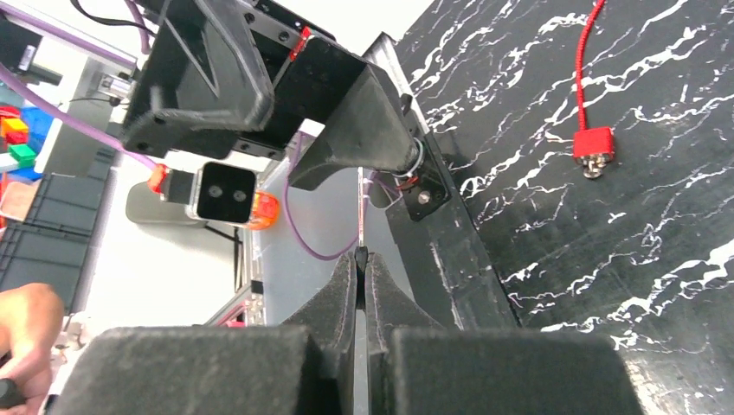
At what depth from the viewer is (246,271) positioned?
913 mm

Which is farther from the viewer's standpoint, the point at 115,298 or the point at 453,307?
the point at 115,298

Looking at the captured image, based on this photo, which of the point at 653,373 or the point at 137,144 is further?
the point at 653,373

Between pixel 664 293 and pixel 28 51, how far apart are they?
3.443ft

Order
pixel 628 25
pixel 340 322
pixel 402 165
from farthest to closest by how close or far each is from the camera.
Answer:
pixel 628 25
pixel 402 165
pixel 340 322

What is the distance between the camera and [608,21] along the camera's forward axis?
41.5 centimetres

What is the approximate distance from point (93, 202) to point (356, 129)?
252.8 centimetres

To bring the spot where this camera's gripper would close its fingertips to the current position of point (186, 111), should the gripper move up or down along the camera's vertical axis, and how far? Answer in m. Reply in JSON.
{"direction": "up", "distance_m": 0.062}

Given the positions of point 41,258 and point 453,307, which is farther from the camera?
point 41,258

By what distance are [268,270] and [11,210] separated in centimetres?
190.3

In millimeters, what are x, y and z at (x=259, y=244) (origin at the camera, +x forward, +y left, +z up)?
(900, 260, -79)

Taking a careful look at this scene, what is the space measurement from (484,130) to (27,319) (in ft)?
2.96

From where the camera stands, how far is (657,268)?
0.32m

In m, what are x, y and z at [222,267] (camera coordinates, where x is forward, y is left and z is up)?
(2.529, 0.984, -0.380)

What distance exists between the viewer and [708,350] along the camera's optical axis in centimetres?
28.3

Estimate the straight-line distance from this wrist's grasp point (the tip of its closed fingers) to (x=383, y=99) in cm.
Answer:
9.3

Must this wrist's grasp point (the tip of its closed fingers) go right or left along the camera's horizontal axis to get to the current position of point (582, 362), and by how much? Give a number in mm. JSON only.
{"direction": "right", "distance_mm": 26}

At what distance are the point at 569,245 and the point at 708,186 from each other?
4.67 inches

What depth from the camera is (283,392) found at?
0.100ft

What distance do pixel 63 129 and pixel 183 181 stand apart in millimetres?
744

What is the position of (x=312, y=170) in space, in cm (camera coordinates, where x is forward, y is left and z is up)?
(24.7, 3.6, 2.7)

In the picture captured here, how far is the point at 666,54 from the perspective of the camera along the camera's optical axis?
1.189ft

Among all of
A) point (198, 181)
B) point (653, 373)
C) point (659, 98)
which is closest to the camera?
point (198, 181)

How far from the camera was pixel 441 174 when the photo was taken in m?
0.53

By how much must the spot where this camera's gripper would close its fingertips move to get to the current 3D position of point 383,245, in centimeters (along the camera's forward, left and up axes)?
(43.0, -3.3, -3.6)

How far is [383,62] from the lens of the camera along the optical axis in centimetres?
73.0

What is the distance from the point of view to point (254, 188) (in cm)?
28.7
